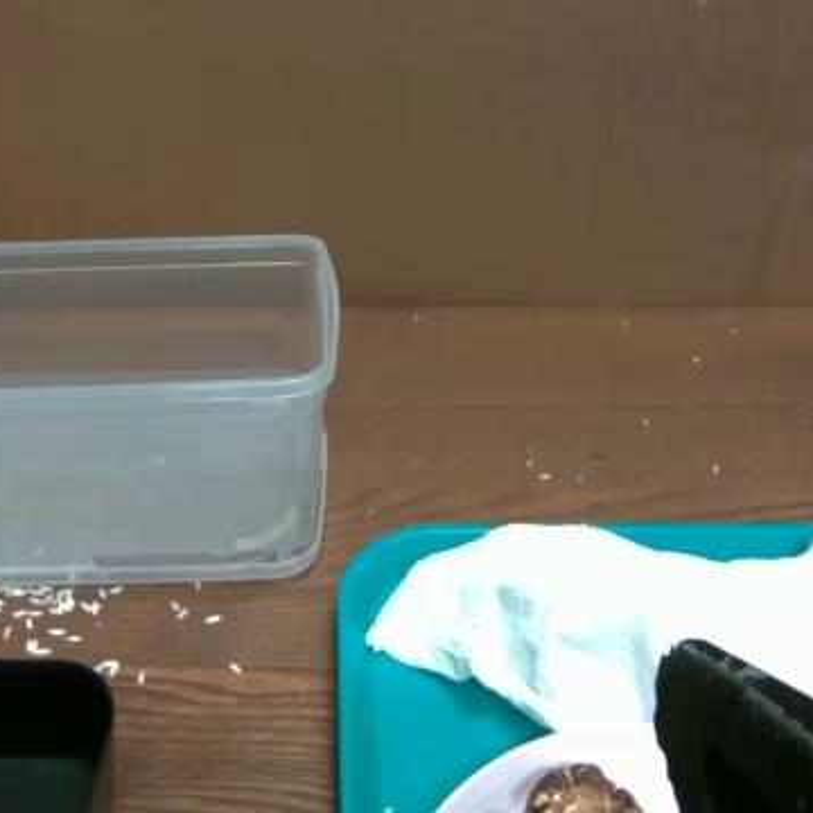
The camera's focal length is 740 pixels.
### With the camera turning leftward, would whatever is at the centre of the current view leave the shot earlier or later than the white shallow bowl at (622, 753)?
later

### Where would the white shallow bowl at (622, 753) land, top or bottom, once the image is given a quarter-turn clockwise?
bottom

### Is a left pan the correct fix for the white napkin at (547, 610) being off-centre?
no

